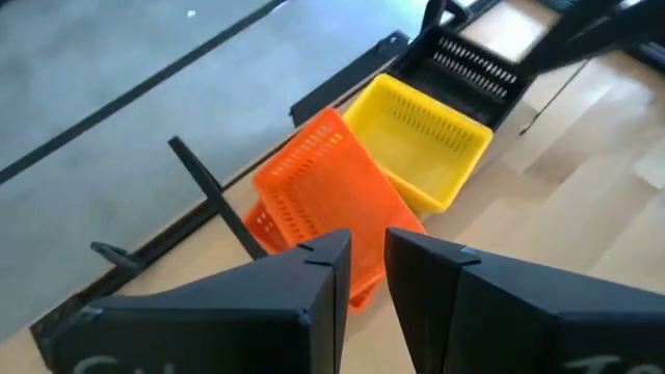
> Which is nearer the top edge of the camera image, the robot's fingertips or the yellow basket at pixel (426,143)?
The yellow basket at pixel (426,143)
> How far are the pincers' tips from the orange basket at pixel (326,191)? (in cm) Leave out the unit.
26.6
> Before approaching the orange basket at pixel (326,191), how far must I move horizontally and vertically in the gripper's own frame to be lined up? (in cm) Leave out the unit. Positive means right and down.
-2.1, +7.3
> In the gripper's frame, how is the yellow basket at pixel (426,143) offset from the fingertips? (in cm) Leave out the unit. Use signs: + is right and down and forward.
+10.7, +3.7, +33.9
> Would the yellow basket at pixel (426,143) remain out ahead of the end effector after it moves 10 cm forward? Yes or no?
Yes
